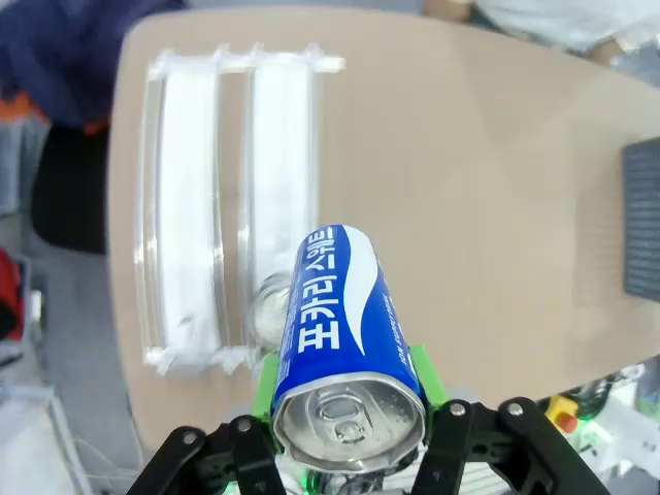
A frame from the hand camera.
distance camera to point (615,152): 20.3 inches
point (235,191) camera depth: 17.0 inches
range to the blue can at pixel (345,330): 4.8 inches
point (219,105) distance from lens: 16.4 inches
